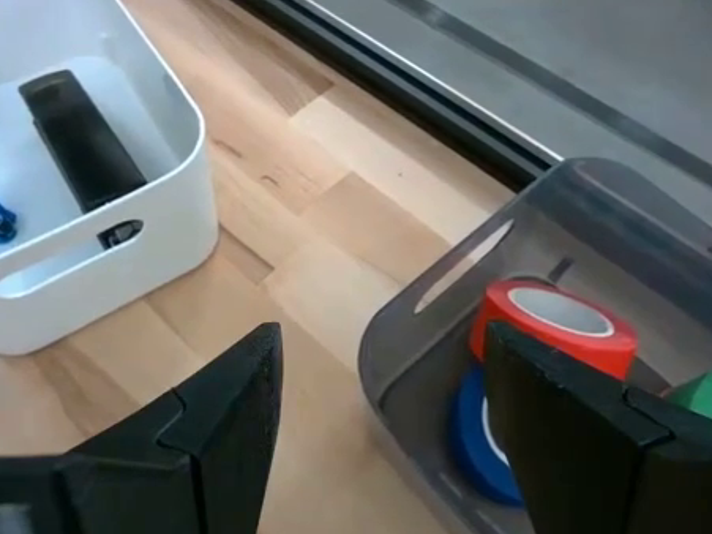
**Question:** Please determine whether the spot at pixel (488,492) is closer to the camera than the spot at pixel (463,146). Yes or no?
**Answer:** Yes.

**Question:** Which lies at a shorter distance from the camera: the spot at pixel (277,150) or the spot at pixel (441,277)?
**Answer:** The spot at pixel (441,277), by the look of it.

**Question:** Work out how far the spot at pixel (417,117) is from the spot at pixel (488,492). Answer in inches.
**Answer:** It's about 8.3 inches.

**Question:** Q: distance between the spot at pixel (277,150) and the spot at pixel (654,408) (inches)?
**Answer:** ~10.3 inches

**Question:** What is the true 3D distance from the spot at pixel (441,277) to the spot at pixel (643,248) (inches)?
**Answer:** Just about 5.5 inches.

